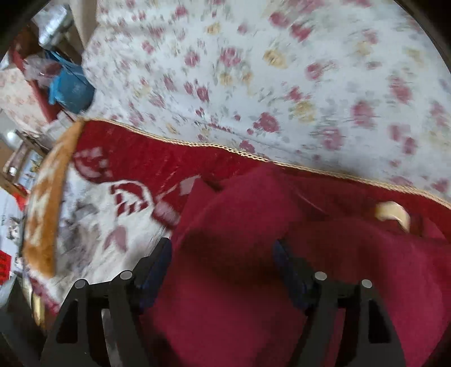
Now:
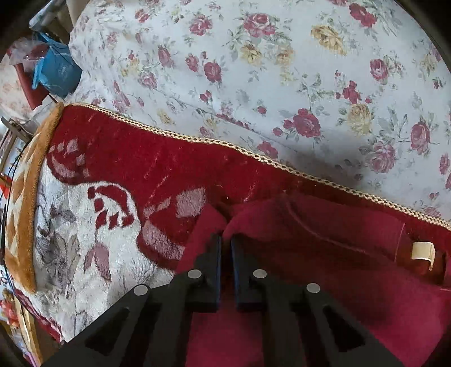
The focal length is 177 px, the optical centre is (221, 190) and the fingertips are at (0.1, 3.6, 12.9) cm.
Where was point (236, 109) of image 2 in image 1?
[220, 119]
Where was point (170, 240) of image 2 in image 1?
[174, 211]
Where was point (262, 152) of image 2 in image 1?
[243, 149]
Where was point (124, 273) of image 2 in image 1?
[138, 242]
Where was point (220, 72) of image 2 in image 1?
[207, 94]
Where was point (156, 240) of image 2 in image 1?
[164, 213]
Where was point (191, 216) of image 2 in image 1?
[190, 192]
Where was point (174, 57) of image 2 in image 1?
[175, 84]
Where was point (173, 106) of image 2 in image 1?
[177, 120]
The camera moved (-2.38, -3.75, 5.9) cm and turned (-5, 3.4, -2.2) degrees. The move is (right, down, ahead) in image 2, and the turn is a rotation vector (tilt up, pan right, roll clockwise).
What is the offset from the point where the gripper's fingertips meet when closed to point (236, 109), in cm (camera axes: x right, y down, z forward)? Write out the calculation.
Same point in image 1: (220, 119)
Lens distortion: small
With the camera's turn undone = (220, 119) rotated by (5, -3.4, 2.2) degrees = (212, 100)
Shift in x = 212 - 236 = -24 px
Pixels from centre = 212 - 221 = -9 px
Depth = (focal length * move right - pixels from centre * move ahead) / shift = (177 * (-2.38) - (-9) * 5.9) / (-24) = (-421.26 - (-53.1)) / (-24) = -368.16 / (-24) = 15.3 cm
Right of the camera: about 1.4 cm
Down from the camera: about -7.5 cm
From the fingertips = (right, down, depth) - fingertips = (1.4, -7.5, 15.3) - (0.1, 3.6, 12.9) = (1.3, -11.1, 2.4) cm
Between the fingers? no
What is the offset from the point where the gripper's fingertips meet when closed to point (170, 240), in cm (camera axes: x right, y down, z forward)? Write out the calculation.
Same point in image 1: (174, 211)
Lens distortion: small
With the camera's turn undone = (174, 211) rotated by (5, -3.4, 2.2) degrees = (162, 194)
Shift in y = 194 - 240 = -46 px
Pixels from centre = 194 - 190 = 4 px
Depth = (focal length * move down - pixels from centre * move ahead) / shift = (177 * (-3.75) - 4 * 5.9) / (-46) = (-663.75 - 23.6) / (-46) = -687.35 / (-46) = 14.9 cm
Right of the camera: about -4.6 cm
Down from the camera: about 4.5 cm
From the fingertips = (right, down, depth) - fingertips = (-4.6, 4.5, 14.9) - (0.1, 3.6, 12.9) = (-4.7, 0.9, 2.0) cm
Between the fingers? no
